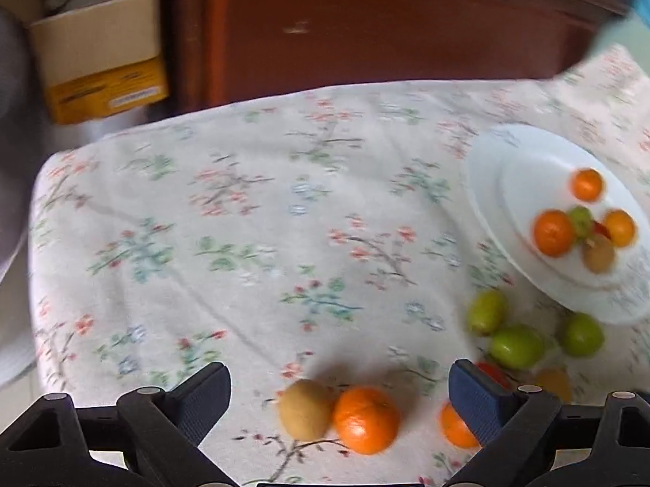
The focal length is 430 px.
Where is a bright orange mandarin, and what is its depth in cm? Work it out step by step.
Location: (364, 419)
Endpoints: (333, 412), (398, 428)
Size in the image = √((398 - 333)² + (428 - 412)²) = 67 px
Real size ≈ 3.0 cm
Distance = focal length × real size / size in the image = 430 × 3.0 / 67 = 19.3 cm
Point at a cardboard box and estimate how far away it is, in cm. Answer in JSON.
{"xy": [99, 56], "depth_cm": 32.6}
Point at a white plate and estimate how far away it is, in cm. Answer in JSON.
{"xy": [518, 167], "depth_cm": 33.9}
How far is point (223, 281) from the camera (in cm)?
23.5
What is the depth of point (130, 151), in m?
0.268
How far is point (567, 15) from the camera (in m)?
0.353
